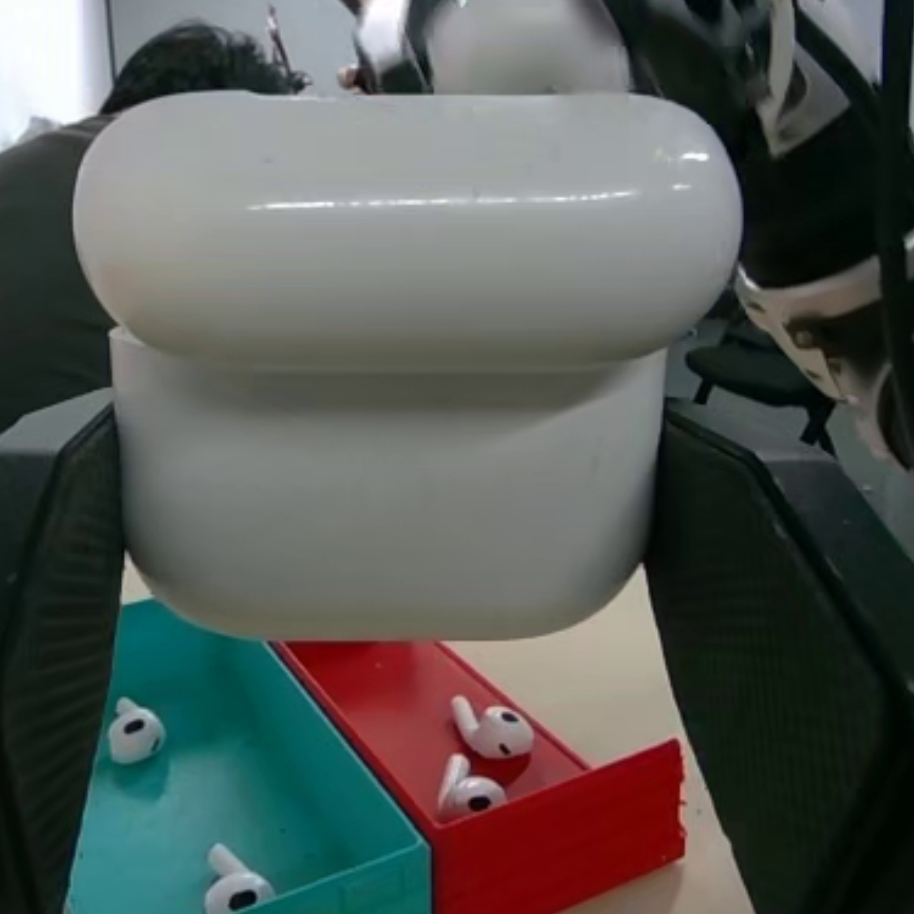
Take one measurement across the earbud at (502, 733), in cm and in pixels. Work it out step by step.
Real span ≈ 2.7 cm
Opposite edges: (454, 722), (532, 741)
Span in the image = √((532 - 454)² + (741 - 722)²) = 80 px
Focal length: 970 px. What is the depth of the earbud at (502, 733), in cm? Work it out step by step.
Depth = focal length · real span / span in the image = 970 · 2.7 / 80 = 32.7 cm
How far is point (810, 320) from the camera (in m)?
0.28
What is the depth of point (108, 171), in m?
0.08
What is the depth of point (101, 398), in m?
0.10
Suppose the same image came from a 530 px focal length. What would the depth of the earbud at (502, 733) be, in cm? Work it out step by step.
Depth = focal length · real span / span in the image = 530 · 2.7 / 80 = 17.9 cm
